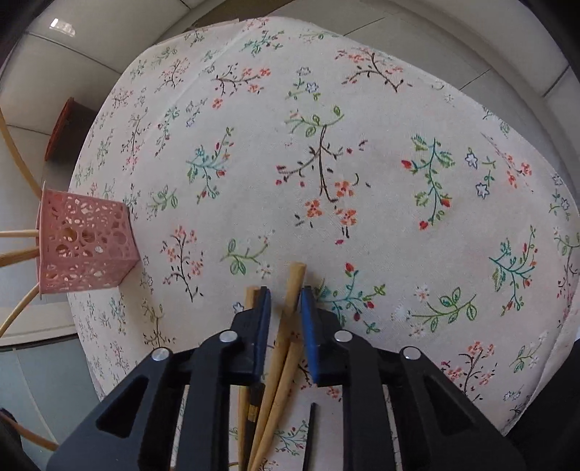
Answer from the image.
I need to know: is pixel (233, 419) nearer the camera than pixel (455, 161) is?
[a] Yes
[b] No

[b]

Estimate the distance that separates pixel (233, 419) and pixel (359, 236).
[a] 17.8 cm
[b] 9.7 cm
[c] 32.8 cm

[a]

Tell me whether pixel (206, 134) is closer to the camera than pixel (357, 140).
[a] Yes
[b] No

[b]

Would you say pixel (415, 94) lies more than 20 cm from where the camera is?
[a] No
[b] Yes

[a]

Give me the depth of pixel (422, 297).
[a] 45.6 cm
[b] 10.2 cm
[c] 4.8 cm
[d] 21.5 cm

[b]

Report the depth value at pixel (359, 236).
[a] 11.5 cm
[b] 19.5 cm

[a]

